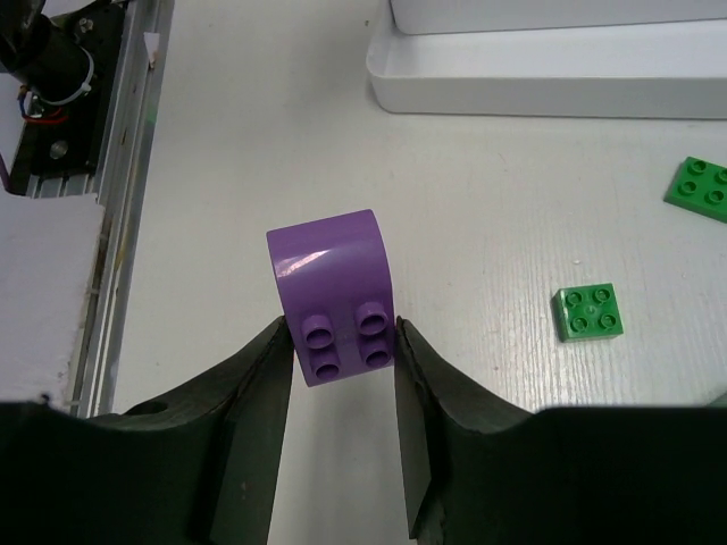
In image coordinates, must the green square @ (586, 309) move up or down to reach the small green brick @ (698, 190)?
Up.
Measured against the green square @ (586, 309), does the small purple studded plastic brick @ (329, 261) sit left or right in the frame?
Left.
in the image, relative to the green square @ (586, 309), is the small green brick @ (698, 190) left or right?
Right.
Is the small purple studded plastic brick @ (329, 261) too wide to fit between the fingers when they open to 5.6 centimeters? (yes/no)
No.
